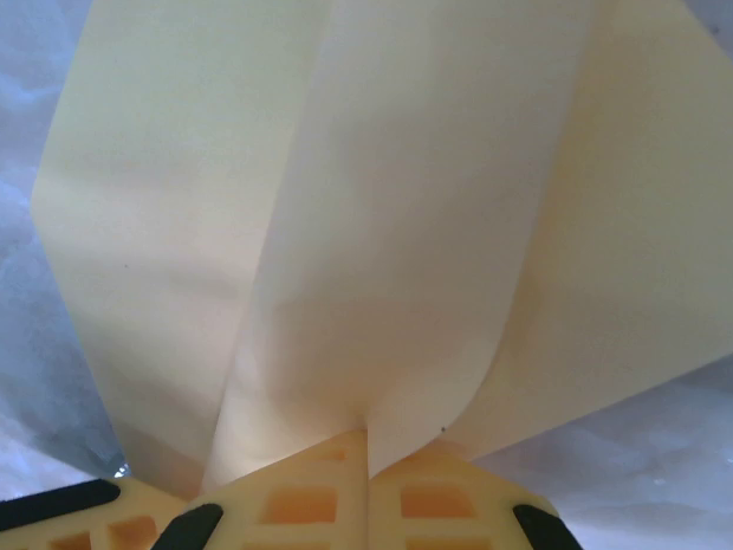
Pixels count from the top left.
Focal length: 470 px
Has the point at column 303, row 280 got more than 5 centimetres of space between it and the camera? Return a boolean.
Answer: True
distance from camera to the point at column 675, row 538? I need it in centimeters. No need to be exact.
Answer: About 8 centimetres.
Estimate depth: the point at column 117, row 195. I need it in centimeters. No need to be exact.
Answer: About 8 centimetres.
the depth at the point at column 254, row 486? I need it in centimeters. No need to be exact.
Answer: About 7 centimetres.
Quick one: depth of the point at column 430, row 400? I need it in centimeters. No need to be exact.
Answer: About 8 centimetres.
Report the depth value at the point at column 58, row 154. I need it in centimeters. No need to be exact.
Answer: About 9 centimetres.
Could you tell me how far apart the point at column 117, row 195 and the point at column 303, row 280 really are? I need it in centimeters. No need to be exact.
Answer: About 4 centimetres.
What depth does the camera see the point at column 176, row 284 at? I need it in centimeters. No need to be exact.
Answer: About 9 centimetres.
